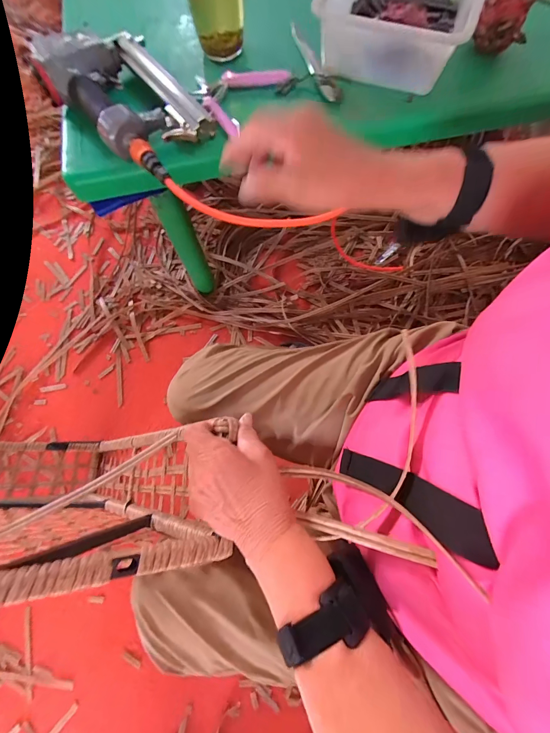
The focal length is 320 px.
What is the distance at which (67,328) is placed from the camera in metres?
0.903

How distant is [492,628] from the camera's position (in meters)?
0.168

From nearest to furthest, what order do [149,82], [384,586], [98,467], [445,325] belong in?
[384,586] < [445,325] < [149,82] < [98,467]

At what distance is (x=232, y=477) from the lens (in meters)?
0.280

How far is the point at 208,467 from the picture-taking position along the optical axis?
284mm

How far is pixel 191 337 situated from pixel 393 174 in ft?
2.350

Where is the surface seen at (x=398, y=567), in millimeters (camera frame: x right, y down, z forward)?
(99, 161, 254)

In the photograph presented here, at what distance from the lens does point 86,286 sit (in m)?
0.940

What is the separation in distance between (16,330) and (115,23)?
2.799ft

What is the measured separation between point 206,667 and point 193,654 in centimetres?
2.0

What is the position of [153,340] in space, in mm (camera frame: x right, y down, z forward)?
(-342, -73, 886)

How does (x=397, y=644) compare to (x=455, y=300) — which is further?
(x=455, y=300)

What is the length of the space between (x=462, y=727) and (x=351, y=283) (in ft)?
2.818

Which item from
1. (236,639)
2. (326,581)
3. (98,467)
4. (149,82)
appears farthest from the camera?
(98,467)

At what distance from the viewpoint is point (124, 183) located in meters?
0.449

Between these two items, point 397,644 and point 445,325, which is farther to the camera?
point 445,325

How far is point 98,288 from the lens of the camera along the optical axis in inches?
36.86

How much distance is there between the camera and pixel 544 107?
1.603 ft

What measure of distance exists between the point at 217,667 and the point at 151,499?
0.249m

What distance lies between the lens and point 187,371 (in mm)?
438

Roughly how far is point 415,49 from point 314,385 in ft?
1.495

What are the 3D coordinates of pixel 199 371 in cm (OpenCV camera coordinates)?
(-10.3, 0.7, 43.1)

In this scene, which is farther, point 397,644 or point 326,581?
point 397,644
